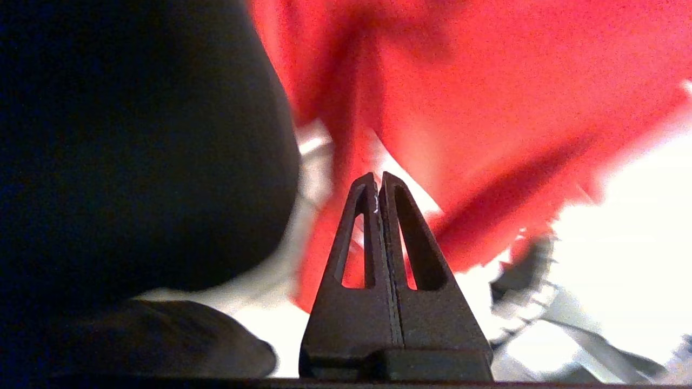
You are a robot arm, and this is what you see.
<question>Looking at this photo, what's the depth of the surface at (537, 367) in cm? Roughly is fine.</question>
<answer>Close to 69 centimetres.</answer>
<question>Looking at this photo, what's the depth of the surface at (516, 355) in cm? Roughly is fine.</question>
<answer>Close to 70 centimetres.</answer>
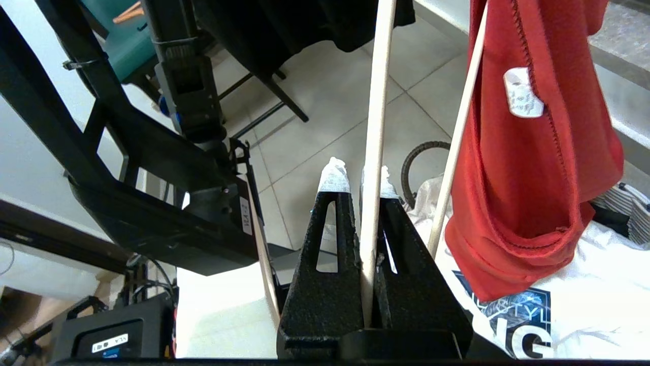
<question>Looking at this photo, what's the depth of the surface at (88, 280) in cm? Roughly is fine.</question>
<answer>Close to 134 centimetres.</answer>
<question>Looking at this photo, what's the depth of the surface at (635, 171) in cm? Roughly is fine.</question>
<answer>Close to 77 centimetres.</answer>
